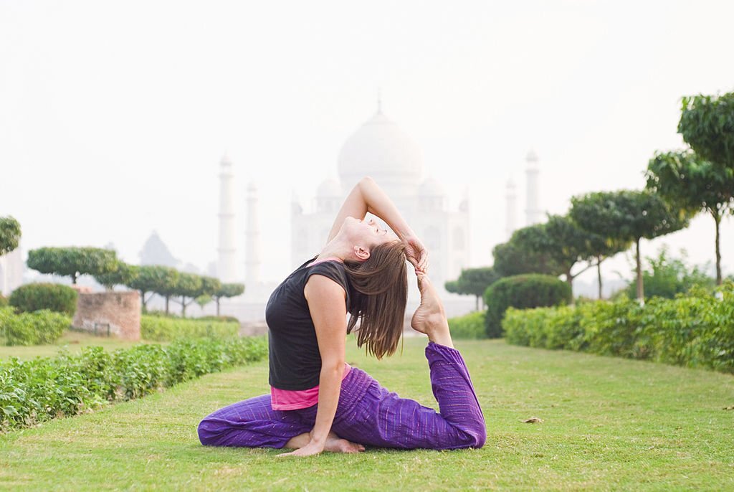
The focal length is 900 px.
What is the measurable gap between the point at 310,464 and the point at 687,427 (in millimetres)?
2000

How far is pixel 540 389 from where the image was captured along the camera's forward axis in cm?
655

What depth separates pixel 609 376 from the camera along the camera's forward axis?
25.2ft

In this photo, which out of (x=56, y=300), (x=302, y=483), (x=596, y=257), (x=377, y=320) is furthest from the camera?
(x=596, y=257)

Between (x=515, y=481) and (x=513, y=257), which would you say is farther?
(x=513, y=257)

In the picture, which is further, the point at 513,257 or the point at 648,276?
the point at 513,257

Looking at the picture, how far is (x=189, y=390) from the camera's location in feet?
20.3

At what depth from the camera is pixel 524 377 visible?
7828 mm

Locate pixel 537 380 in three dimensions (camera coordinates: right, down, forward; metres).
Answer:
(1.42, 1.12, 7.49)

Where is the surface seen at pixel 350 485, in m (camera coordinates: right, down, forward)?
(-0.05, 0.71, 2.65)

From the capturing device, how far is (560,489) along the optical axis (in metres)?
2.59

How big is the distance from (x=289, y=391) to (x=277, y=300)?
1.13 ft

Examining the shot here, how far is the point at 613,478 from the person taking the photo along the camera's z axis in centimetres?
277

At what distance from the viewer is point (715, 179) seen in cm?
1113

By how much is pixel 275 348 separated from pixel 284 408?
0.73 feet

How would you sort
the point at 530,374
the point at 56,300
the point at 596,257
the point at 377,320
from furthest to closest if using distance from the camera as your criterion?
the point at 596,257 → the point at 56,300 → the point at 530,374 → the point at 377,320

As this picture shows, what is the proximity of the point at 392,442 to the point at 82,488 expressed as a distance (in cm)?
117

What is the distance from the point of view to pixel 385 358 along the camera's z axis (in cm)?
1090

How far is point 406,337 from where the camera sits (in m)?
26.9

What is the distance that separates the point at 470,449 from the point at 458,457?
21 centimetres

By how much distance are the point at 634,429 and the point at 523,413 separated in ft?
3.02

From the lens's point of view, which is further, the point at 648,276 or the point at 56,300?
the point at 648,276

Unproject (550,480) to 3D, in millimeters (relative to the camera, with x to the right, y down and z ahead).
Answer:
(559, 711, 2730)
